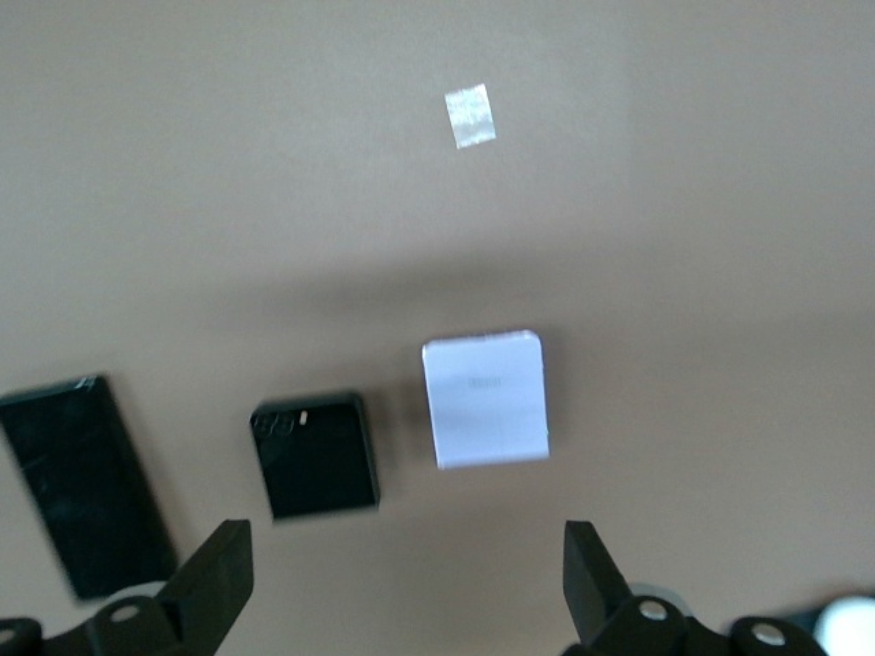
The along-axis distance from the fingertips to the long slim black phone seen at (64, 429) works out to 17cm.
The long slim black phone seen at (64, 429) lies to the gripper's left.
